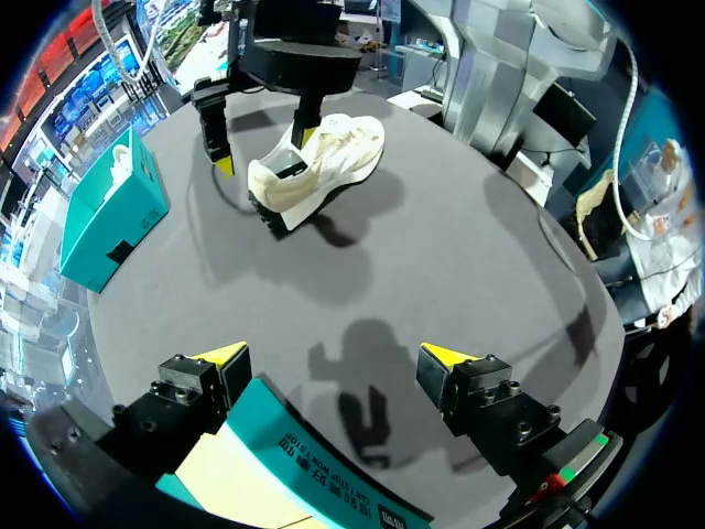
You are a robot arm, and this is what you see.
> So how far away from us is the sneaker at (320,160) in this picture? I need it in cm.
31.0 cm
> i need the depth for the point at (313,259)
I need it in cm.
34.2 cm
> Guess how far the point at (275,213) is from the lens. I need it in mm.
337 mm
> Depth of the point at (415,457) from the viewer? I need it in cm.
22.5 cm
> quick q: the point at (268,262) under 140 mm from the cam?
nope
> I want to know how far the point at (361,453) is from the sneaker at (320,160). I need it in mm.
411 mm
